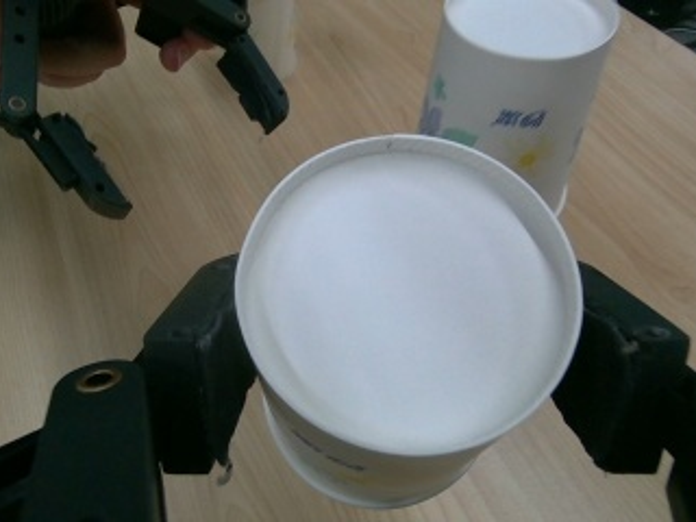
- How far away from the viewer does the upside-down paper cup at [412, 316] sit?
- 3.1 inches.
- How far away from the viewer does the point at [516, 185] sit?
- 3.4 inches.
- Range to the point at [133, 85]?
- 16.3 inches.
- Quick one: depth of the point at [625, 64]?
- 15.5 inches.
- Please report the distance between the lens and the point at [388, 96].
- 15.3 inches.
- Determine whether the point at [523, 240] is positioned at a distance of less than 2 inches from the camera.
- No.
